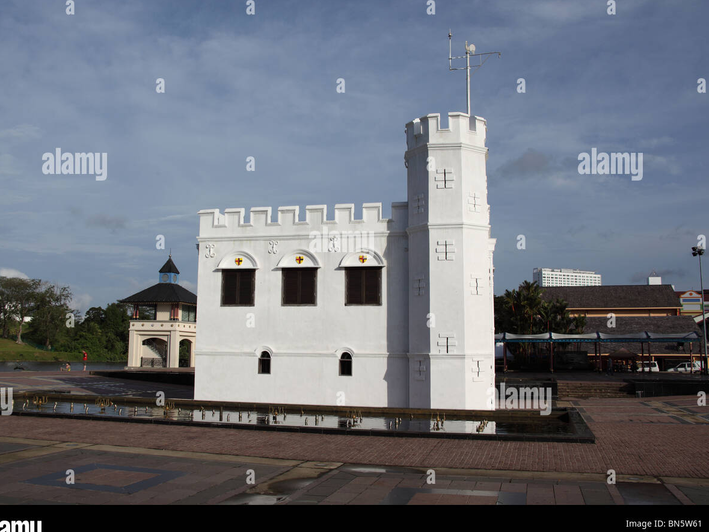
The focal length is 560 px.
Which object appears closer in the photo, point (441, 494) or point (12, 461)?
point (441, 494)

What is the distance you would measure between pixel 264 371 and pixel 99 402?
6284 millimetres

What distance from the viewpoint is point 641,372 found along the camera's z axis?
40079 millimetres

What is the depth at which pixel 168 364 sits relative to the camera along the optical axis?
46948mm

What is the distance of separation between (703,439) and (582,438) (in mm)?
3226

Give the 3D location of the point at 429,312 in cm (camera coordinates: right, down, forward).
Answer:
(254, 159, 1908)

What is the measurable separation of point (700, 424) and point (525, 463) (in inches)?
337

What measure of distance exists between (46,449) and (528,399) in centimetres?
1933

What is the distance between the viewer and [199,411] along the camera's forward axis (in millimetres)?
19072

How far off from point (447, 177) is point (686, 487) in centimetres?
1257

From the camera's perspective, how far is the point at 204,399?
2187 centimetres

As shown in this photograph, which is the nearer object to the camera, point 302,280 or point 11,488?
point 11,488

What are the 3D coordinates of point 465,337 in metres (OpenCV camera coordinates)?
(3.70, 2.40, 18.70)

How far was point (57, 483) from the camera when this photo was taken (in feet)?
30.5

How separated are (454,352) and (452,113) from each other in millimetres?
8256

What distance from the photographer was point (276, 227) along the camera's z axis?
72.2 feet

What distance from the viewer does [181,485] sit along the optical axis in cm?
926

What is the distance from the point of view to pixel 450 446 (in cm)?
1288

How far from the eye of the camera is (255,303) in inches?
865

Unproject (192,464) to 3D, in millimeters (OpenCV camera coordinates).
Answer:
(-3206, 3922, 10918)

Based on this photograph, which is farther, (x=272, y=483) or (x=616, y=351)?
(x=616, y=351)
